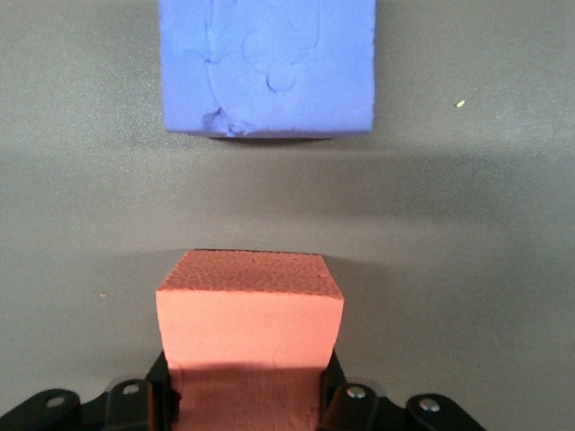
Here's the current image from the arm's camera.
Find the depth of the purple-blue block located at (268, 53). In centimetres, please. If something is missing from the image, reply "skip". Roughly 11.1 cm.
